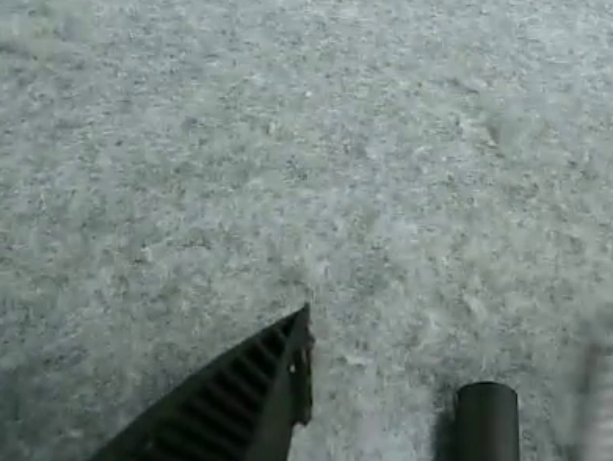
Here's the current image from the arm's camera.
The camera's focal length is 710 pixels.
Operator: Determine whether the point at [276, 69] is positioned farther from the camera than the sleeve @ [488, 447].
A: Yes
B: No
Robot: A
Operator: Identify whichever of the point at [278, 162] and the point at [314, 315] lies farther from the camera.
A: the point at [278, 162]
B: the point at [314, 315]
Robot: A
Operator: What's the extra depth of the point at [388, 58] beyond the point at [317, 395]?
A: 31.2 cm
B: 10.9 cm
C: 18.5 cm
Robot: B
